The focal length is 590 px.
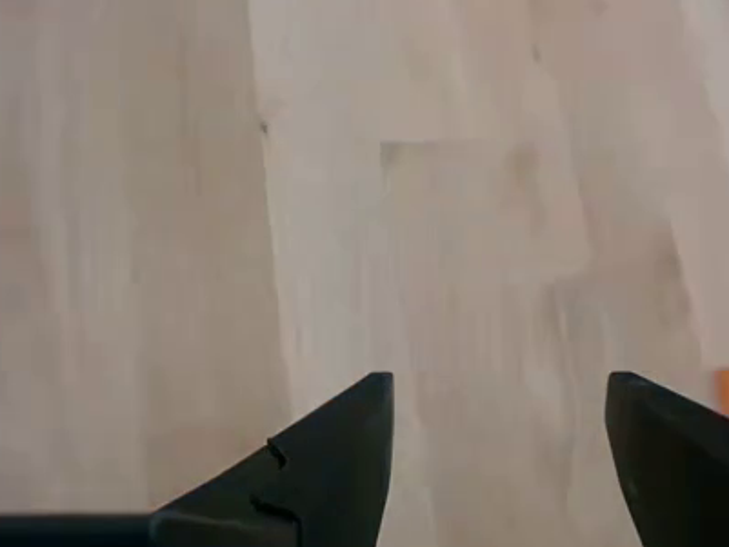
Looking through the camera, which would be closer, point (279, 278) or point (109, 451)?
point (109, 451)

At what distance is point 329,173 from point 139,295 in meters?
0.082

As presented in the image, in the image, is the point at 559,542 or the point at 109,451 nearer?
the point at 109,451

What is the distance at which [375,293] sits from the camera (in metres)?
0.225

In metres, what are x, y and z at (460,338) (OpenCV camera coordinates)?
(0.038, 0.026, 0.227)

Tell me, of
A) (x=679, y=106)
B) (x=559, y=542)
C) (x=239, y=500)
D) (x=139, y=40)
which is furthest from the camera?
(x=679, y=106)

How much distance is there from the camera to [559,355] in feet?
0.769

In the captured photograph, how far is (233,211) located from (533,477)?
0.493 feet

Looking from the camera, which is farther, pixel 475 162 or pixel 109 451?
pixel 475 162

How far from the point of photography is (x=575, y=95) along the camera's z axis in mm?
274

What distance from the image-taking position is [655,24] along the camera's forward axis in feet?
0.980

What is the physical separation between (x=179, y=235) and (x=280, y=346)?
0.052 m

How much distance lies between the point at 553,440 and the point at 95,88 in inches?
8.44

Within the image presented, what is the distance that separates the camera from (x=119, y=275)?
208 mm

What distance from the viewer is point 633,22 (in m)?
0.296

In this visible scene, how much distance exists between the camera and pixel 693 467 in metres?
0.070

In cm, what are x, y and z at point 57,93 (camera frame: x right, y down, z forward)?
(-10.5, -6.2, 22.1)

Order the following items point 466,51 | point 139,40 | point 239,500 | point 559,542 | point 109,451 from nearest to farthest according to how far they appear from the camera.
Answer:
point 239,500 < point 109,451 < point 559,542 < point 139,40 < point 466,51

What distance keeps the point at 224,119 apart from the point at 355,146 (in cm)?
5.0

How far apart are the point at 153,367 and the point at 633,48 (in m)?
0.269

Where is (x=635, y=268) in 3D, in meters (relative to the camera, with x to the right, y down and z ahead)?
(0.123, -0.003, 0.254)

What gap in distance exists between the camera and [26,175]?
0.693 feet

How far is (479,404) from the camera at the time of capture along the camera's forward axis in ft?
0.726
